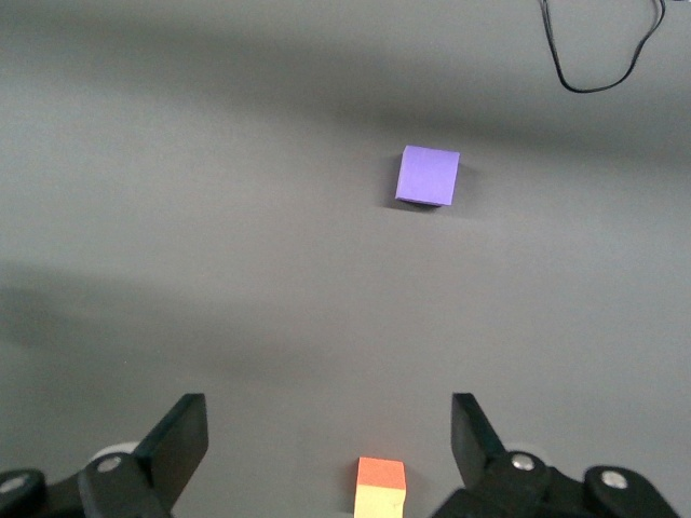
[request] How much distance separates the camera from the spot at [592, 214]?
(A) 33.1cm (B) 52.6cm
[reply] B
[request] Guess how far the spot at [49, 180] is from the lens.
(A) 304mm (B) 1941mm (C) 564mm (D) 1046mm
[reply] C
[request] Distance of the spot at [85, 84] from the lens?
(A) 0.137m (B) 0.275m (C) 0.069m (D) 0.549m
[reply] D
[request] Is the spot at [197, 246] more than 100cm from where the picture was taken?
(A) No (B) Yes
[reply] A
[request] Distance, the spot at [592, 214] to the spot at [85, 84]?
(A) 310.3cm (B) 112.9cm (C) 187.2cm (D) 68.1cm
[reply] D
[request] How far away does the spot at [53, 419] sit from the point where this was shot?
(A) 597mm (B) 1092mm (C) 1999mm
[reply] A
